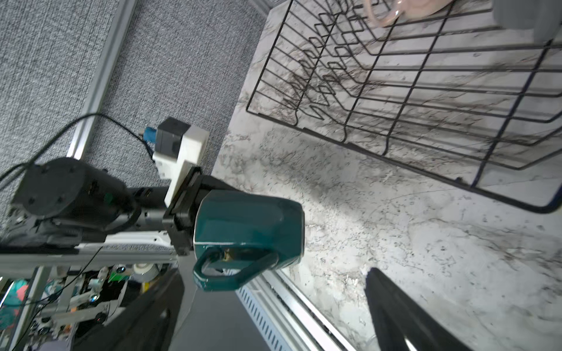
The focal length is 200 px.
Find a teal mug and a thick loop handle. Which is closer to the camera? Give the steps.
Teal mug: pixel (248, 235), depth ≈ 19.4 cm
Thick loop handle: pixel (211, 283), depth ≈ 16.4 cm
Comparison: 16.4 < 19.4
Closer: thick loop handle
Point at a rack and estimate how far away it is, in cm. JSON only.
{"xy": [436, 93], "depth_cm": 29.0}
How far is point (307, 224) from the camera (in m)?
0.394
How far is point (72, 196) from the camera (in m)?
0.182
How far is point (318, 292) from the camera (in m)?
0.344
